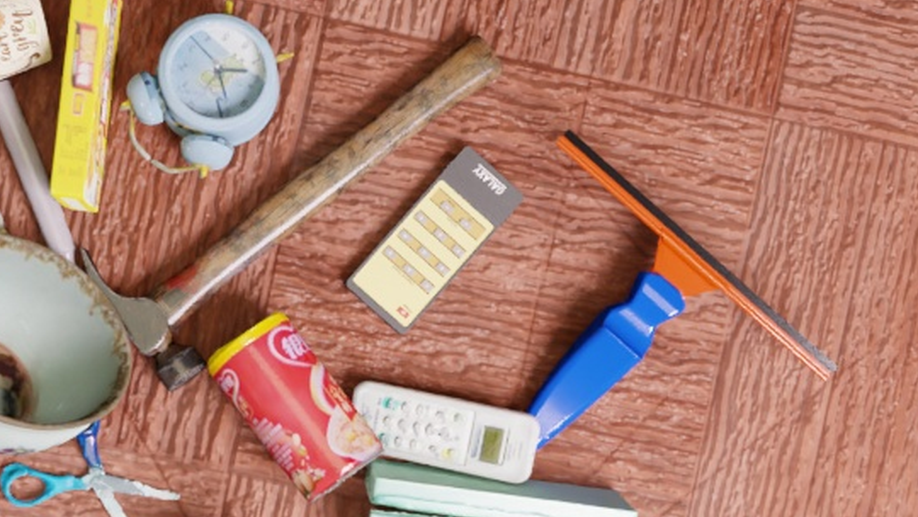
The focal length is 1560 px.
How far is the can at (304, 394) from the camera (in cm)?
108.1
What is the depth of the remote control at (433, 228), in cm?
111.7
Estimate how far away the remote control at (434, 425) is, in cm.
110.2
